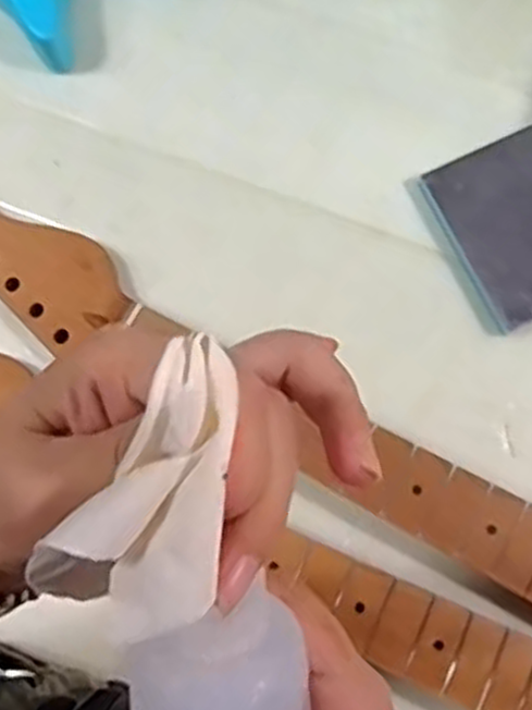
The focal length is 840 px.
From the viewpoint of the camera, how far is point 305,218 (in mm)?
564

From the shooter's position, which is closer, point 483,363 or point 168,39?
point 483,363

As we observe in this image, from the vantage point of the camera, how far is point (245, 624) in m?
0.220

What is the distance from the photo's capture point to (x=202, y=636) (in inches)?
8.65

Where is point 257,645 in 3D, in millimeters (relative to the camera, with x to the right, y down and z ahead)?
(-2, 75, 221)

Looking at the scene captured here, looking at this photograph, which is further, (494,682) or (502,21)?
(502,21)

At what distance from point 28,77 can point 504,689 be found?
0.503 meters

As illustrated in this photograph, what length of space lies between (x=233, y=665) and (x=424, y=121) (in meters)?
0.433

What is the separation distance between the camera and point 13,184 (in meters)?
0.584

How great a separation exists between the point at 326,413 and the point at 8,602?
12.4 centimetres

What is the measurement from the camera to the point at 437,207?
54.3 centimetres

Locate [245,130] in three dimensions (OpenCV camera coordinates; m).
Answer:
(-0.014, -0.155, 0.577)

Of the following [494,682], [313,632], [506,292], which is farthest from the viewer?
[506,292]

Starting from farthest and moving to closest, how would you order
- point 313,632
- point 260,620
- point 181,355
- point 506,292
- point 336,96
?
1. point 336,96
2. point 506,292
3. point 313,632
4. point 260,620
5. point 181,355

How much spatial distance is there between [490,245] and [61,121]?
0.306m

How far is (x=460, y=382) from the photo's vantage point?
0.526 meters

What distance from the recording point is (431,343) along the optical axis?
53.4 centimetres

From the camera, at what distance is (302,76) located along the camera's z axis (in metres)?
0.579

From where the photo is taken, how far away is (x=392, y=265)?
54.9cm

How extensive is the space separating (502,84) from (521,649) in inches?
14.43

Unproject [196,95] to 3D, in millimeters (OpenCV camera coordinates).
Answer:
(-48, -181, 584)

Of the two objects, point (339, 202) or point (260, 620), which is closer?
point (260, 620)

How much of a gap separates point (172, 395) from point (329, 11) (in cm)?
49.0
